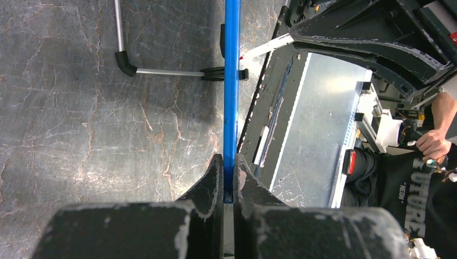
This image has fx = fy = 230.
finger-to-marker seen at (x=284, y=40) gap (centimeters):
14.1
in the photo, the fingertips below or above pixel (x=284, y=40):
below
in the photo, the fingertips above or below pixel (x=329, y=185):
above
